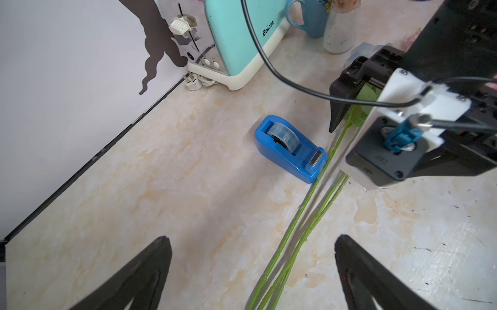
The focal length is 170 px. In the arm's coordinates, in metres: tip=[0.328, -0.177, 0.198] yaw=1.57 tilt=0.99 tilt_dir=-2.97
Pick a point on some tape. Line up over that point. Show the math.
Tape: at (282, 133)
Going straight down, the gripper lands at: (283, 248)
Offset right in the image: about 0.019 m
Offset up in the image: about 0.140 m
Image right, in the arm's axes = (cos(yaw), sin(yaw)) = (cos(1.57), sin(1.57)) = (0.001, 1.000)
Image up, in the arm's axes = (-sin(yaw), cos(yaw)) = (-1.000, 0.001)
Move = offset right * image right + offset up * image up = 0.019 * (0.001, 1.000) + 0.140 * (-1.000, 0.001) = (-0.140, 0.019) m
New position = tip + move = (0.328, -0.177) + (-0.140, 0.019) = (0.188, -0.158) m
Distance to move = sqrt((-0.140)^2 + 0.019^2) = 0.141 m
Already lined up (within 0.02 m)? 0.141 >= 0.02, so no
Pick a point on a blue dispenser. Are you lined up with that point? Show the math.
Blue dispenser: at (294, 154)
Going straight down, the gripper lands at: (283, 248)
Offset right in the image: about 0.032 m
Offset up in the image: about 0.122 m
Image right, in the arm's axes = (cos(yaw), sin(yaw)) = (cos(1.57), sin(1.57)) = (0.001, 1.000)
Image up, in the arm's axes = (-sin(yaw), cos(yaw)) = (-1.000, 0.001)
Move = offset right * image right + offset up * image up = 0.032 * (0.001, 1.000) + 0.122 * (-1.000, 0.001) = (-0.122, 0.032) m
New position = tip + move = (0.328, -0.177) + (-0.122, 0.032) = (0.206, -0.145) m
Distance to move = sqrt((-0.122)^2 + 0.032^2) = 0.126 m
Lined up (within 0.02 m)? 0.126 >= 0.02, so no
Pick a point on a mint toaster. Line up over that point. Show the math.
Mint toaster: at (207, 25)
Going straight down, the gripper lands at: (283, 248)
Offset right in the image: about -0.080 m
Offset up in the image: about 0.307 m
Image right, in the arm's axes = (cos(yaw), sin(yaw)) = (cos(1.57), sin(1.57)) = (0.001, 1.000)
Image up, in the arm's axes = (-sin(yaw), cos(yaw)) = (-1.000, 0.001)
Move = offset right * image right + offset up * image up = -0.080 * (0.001, 1.000) + 0.307 * (-1.000, 0.001) = (-0.307, -0.080) m
New position = tip + move = (0.328, -0.177) + (-0.307, -0.080) = (0.021, -0.257) m
Distance to move = sqrt((-0.307)^2 + (-0.080)^2) = 0.317 m
Already lined up (within 0.02 m)? 0.317 >= 0.02, so no
